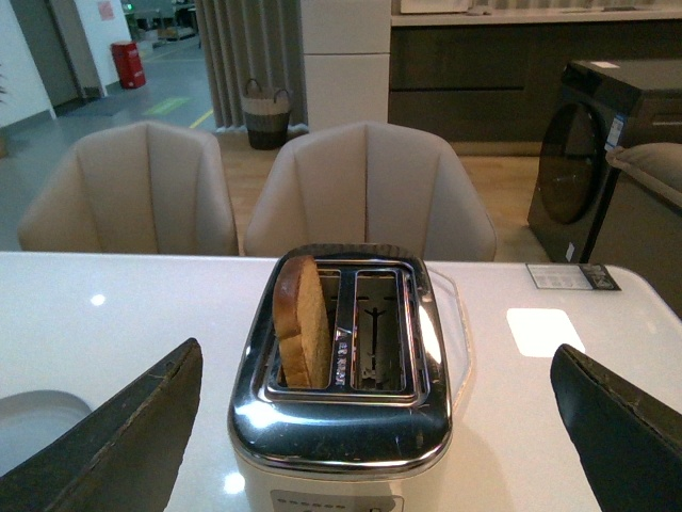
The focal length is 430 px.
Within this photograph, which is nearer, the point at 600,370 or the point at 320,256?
the point at 600,370

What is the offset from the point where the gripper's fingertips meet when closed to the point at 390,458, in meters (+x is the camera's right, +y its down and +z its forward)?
(0.021, 0.093, 0.148)

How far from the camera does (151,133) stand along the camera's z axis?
95.0 centimetres

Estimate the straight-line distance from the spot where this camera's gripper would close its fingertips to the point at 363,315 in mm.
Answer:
334

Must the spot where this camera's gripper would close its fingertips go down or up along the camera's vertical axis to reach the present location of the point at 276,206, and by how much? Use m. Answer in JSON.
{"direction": "up", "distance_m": 0.131}

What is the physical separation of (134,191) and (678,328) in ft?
3.463

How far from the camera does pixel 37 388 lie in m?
0.528

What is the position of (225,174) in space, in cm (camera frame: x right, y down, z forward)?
(-25.1, -18.7, 91.8)

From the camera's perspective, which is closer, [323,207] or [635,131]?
[323,207]

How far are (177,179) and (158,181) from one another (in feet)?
0.178

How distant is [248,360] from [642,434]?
27.5cm

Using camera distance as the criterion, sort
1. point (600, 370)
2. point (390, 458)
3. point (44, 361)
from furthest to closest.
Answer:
point (44, 361) > point (390, 458) > point (600, 370)

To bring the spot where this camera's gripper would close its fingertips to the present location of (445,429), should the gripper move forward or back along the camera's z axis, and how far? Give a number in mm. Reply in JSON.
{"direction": "forward", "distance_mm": 164}

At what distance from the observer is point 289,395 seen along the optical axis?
28.5 centimetres

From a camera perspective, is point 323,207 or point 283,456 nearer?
point 283,456

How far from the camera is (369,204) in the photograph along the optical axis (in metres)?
0.913

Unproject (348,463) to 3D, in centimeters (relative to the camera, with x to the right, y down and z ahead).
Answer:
(0.5, 11.9, 24.8)

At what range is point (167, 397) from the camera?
8.1cm

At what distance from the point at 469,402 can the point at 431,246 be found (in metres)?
0.438

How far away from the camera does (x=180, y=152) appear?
0.930m

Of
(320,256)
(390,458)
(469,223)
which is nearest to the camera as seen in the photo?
(390,458)

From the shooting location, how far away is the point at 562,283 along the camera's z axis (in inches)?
27.31

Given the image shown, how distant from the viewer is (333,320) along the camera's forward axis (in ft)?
1.322

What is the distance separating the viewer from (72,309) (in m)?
0.666

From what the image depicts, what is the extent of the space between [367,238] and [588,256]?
1.294 m

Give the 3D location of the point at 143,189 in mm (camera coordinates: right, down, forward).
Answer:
(-453, -164, 967)
